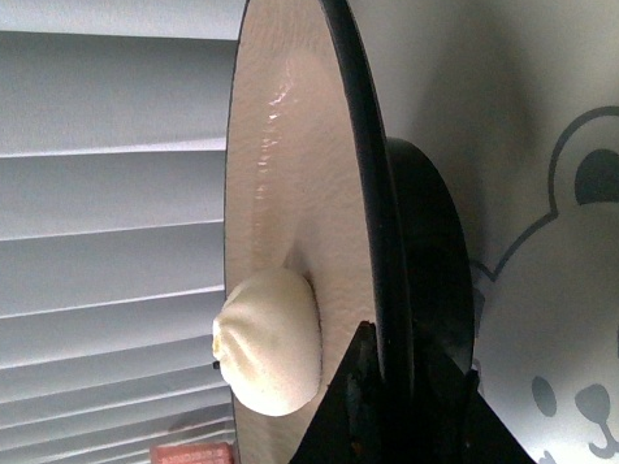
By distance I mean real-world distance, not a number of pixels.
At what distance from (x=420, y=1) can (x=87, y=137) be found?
280 millimetres

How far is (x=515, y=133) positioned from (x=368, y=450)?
10.1 cm

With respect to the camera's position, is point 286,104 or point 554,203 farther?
point 286,104

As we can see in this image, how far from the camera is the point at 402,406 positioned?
76mm

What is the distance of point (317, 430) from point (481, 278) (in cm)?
10.2

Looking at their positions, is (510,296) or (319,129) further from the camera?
(319,129)

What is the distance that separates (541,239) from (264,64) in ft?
0.402

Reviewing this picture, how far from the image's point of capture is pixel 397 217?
7.8cm

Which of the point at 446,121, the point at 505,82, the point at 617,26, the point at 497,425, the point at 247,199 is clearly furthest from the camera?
the point at 247,199

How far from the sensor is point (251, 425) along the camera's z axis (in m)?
0.231

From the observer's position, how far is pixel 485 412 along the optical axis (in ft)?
0.243

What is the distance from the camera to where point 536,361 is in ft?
0.444

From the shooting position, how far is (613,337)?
0.110 meters

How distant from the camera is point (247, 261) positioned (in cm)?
26.7

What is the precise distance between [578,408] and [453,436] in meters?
0.071

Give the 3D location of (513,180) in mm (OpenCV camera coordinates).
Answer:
(56, -14, 140)

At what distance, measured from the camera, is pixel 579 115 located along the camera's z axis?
0.375 ft

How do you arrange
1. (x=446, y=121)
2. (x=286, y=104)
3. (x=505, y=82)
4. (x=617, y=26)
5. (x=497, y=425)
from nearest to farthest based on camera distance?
1. (x=497, y=425)
2. (x=617, y=26)
3. (x=505, y=82)
4. (x=446, y=121)
5. (x=286, y=104)

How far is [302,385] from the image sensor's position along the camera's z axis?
18.3 cm

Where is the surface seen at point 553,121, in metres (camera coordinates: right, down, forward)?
(0.059, -0.027, 0.122)

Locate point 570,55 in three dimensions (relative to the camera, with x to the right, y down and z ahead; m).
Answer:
(0.061, -0.041, 0.116)

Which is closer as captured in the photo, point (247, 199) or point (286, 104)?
point (286, 104)

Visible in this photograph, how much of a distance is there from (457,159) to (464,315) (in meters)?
0.056
